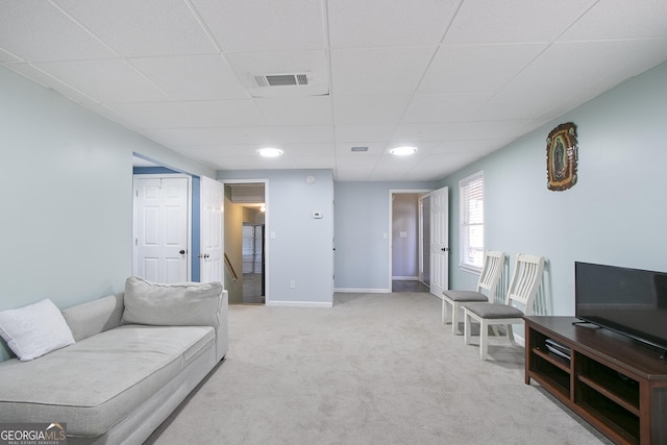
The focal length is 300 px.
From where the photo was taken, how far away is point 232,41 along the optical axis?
1.63 metres

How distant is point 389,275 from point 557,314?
3.58m

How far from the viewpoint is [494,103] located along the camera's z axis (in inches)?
95.7

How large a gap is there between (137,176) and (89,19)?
3571 mm

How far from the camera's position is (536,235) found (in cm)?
312

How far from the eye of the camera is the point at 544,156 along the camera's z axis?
2975 mm

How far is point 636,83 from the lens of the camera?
2020 millimetres

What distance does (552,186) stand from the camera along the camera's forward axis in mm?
2840

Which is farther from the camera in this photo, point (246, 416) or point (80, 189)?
point (80, 189)

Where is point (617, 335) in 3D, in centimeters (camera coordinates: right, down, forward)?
(193, 77, 203)

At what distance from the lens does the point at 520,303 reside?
3.31m

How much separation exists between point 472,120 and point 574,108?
0.80 m

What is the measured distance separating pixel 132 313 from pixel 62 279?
575 mm

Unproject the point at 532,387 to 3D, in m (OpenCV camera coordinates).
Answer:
(1.61, 1.33, 2.41)

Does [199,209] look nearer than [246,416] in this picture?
No

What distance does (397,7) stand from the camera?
1384 mm

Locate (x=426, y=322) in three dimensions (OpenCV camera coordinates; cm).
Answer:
(129, 139, 414)

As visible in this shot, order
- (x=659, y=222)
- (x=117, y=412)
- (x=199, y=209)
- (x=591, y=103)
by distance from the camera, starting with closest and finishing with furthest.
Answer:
1. (x=117, y=412)
2. (x=659, y=222)
3. (x=591, y=103)
4. (x=199, y=209)

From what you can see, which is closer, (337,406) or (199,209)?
(337,406)

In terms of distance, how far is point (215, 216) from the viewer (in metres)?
4.87

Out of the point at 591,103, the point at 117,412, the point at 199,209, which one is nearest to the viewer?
the point at 117,412

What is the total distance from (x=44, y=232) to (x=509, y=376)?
12.6 ft

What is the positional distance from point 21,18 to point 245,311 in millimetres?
4072
